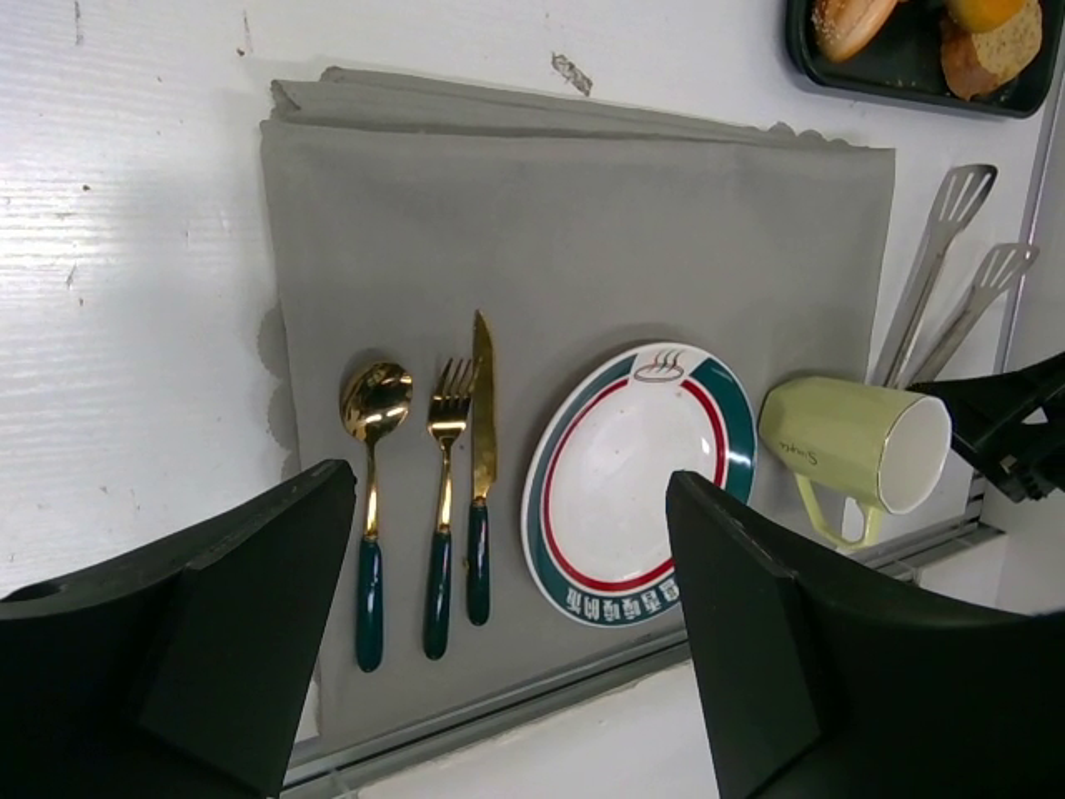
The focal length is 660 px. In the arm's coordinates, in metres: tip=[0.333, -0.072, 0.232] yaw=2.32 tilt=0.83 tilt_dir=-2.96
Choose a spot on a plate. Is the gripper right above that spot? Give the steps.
Plate: at (663, 408)
Spot straight below the gripper: (310, 362)
Offset right in the image: about 0.232 m
Offset up in the image: about -0.048 m
Image right, in the arm's axes = (cos(yaw), sin(yaw)) = (cos(2.32), sin(2.32)) = (-0.681, 0.732)
Image up, in the arm's axes = (-sin(yaw), cos(yaw)) = (-0.732, -0.681)
Move = offset right * image right + offset up * image up = 0.232 * (-0.681, 0.732) + (-0.048) * (-0.732, -0.681) = (-0.123, 0.203) m
New position = tip + move = (0.333, -0.072) + (-0.123, 0.203) = (0.210, 0.131) m
Distance to move = sqrt((-0.123)^2 + 0.203^2) = 0.237 m
Lined up (within 0.02 m)? 0.237 >= 0.02, so no
